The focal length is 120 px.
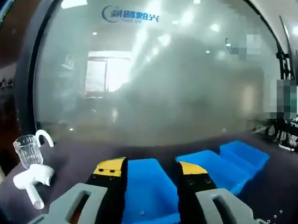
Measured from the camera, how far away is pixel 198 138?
0.522 meters

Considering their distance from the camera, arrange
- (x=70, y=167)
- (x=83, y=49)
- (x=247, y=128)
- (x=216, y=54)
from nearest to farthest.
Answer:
(x=70, y=167) < (x=83, y=49) < (x=216, y=54) < (x=247, y=128)

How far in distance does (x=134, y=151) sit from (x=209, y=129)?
390mm

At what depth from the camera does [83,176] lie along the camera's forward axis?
0.735 feet

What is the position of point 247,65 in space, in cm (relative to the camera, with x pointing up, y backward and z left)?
(32.7, -54.5, -68.6)

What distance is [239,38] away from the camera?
492mm

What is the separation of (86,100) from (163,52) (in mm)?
336

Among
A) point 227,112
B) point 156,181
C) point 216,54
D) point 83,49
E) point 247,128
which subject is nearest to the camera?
point 156,181

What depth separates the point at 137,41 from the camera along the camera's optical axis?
0.372m

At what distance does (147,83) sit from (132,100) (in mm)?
81

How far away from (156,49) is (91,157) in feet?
1.454

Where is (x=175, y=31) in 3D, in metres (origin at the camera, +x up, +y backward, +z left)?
(0.337, -0.394, -0.106)

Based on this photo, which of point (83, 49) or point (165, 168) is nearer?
point (165, 168)

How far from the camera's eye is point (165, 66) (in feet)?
1.365

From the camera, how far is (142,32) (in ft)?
1.208

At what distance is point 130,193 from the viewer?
19.2cm

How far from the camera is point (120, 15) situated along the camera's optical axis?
33.0cm

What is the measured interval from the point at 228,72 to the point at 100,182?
69.2cm

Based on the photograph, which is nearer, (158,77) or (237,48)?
(158,77)

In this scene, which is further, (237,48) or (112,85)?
(237,48)

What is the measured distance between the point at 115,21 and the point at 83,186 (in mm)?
490

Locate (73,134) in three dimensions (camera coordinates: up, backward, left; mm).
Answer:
(-91, -383, 299)

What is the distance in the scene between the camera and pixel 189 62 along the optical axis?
17.20 inches
